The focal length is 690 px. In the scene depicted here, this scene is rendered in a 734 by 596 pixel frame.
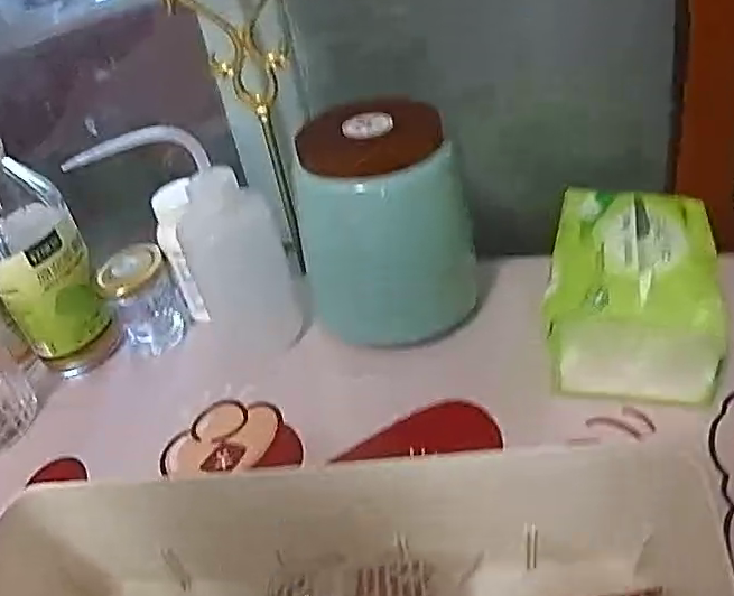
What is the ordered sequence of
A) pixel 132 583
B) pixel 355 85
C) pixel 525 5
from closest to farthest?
pixel 132 583
pixel 525 5
pixel 355 85

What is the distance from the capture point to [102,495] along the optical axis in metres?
0.288

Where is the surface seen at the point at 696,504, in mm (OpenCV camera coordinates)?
(129, 76, 236)

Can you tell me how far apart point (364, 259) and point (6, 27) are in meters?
0.327

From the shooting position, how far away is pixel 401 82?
469 mm

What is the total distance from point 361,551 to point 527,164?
1.056 ft

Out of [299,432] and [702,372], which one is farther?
[299,432]

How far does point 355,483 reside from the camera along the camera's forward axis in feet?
0.891

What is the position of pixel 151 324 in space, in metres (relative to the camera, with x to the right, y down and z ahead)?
(-0.155, 0.015, 0.480)

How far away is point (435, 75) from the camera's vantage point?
46.5 centimetres

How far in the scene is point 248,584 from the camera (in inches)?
12.77

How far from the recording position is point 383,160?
38.1cm

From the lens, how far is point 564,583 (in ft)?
0.967

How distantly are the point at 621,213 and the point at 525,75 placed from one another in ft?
0.409

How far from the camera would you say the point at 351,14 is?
1.435 ft

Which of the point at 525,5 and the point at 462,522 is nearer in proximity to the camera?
the point at 462,522

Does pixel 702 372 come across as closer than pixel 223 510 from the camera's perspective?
No

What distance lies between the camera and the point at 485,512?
11.04 inches

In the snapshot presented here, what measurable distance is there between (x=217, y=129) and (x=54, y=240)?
14.2cm

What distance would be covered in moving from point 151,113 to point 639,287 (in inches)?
14.06

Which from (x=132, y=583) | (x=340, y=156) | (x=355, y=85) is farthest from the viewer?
(x=355, y=85)

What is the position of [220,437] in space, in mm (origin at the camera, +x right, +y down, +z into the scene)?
(-92, 85, 416)

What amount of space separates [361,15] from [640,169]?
0.235 meters
